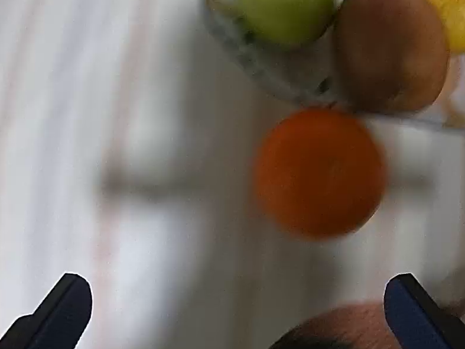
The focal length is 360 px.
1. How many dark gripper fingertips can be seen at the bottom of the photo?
Two fingertips
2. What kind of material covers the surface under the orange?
Cloth
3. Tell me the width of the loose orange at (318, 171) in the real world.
approximately 6.1 centimetres
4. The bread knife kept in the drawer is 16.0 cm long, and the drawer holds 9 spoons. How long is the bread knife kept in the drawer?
The bread knife is 16.0 cm long.
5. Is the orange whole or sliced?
Whole
